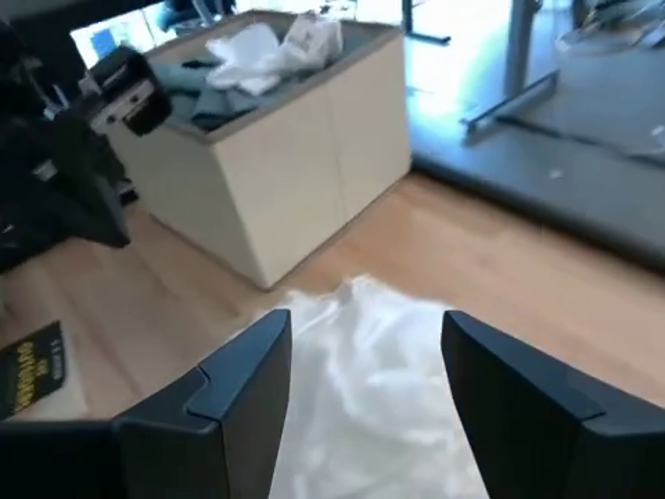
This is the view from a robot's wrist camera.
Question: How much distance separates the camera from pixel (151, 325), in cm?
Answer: ~52.2 cm.

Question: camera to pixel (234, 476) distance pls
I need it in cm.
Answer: ~6.2 cm.

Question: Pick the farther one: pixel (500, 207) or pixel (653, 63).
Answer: Pixel (653, 63).

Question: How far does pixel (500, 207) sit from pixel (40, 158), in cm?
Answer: ~50.7 cm.

